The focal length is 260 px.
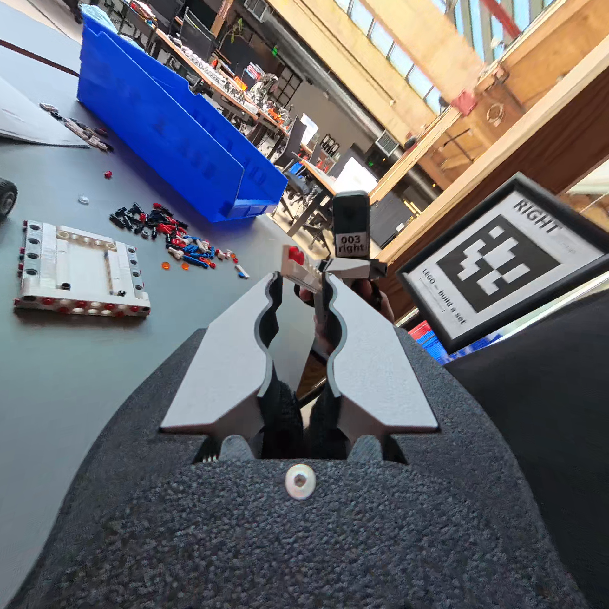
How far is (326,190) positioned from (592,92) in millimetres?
2347

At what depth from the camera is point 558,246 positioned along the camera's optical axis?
451mm

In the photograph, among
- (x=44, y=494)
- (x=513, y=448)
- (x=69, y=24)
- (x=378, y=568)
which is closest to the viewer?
(x=378, y=568)

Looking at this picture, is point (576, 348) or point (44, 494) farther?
point (576, 348)

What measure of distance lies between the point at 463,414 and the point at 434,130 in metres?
5.400

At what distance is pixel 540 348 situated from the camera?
0.251m

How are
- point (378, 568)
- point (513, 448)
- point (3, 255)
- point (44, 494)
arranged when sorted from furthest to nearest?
point (513, 448) → point (3, 255) → point (44, 494) → point (378, 568)

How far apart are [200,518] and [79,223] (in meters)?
0.290

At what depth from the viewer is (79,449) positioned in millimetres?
136

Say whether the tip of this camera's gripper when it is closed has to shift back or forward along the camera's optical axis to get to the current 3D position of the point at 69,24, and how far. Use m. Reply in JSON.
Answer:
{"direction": "forward", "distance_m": 2.777}

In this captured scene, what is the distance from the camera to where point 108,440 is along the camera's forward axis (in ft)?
0.197

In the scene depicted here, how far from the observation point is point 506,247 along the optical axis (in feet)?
1.666

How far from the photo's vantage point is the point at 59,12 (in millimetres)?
2937

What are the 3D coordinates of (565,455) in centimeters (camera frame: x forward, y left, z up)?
(18.2, -18.6, -10.8)

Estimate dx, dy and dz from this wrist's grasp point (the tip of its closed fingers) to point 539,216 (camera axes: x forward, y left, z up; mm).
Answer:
(328, -442, 150)

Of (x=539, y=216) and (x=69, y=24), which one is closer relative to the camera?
(x=539, y=216)

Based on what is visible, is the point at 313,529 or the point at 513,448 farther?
the point at 513,448

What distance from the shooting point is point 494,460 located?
0.187 feet

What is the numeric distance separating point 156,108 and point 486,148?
6.318 m

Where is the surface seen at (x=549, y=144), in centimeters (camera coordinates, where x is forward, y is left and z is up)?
(57.7, -55.2, 36.1)

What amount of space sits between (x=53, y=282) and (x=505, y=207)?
70.4 centimetres

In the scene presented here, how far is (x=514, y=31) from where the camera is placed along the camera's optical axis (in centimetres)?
337.1

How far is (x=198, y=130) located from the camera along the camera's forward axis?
0.348m

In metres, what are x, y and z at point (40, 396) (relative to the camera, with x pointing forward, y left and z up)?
(0.140, 0.145, -0.050)

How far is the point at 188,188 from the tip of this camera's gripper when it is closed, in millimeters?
339

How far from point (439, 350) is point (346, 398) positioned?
3.139 meters

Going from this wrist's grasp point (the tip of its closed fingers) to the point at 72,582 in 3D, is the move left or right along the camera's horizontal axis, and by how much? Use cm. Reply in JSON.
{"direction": "left", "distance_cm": 3.5}
